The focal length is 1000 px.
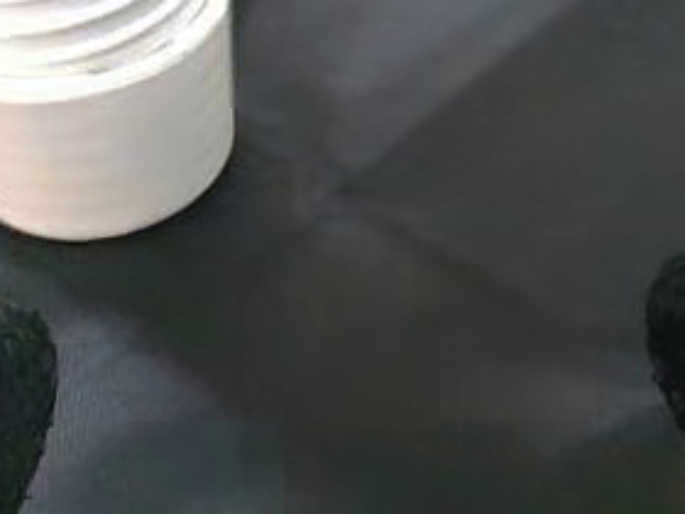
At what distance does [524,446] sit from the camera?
15.6cm

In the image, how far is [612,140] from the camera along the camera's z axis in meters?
0.201

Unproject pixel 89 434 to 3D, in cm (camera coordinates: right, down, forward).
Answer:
(-4.0, 2.8, 15.5)

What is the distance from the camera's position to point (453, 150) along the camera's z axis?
0.649 ft

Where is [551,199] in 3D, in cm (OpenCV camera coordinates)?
(4.0, -1.1, 19.0)

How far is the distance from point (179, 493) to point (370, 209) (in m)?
0.065

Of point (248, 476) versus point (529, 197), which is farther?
point (529, 197)

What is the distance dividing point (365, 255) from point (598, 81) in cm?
7.1

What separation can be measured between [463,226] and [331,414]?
0.155 ft

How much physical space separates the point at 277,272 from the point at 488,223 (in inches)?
1.60

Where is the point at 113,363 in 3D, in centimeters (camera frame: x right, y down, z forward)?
(-3.8, 1.8, 16.4)

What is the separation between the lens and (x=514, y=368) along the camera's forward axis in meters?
0.165

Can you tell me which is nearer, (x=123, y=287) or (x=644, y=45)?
(x=123, y=287)

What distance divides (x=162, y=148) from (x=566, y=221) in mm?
76

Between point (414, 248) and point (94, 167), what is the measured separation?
59 mm

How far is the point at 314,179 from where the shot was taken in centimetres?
19.1

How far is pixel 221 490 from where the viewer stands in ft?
0.491

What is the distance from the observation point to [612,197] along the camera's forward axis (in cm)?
19.2

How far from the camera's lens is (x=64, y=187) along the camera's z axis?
0.172m

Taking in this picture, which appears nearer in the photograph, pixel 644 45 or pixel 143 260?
pixel 143 260

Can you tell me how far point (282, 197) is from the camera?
188mm
